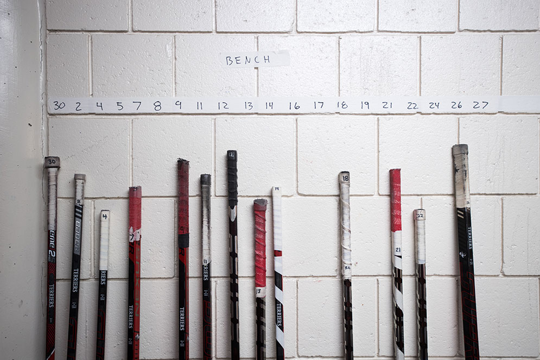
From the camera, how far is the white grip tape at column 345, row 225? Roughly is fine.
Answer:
~89 cm.
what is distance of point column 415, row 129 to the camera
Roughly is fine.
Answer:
~93 cm.
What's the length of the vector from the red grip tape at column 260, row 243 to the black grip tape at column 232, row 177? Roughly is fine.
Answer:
~17 cm.
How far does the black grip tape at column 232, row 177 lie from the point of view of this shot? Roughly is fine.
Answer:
~89 cm.
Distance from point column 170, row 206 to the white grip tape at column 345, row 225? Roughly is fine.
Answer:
~44 cm.
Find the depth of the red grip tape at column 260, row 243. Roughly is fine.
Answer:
~89 cm.
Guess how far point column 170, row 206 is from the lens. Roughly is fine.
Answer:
~91 cm.
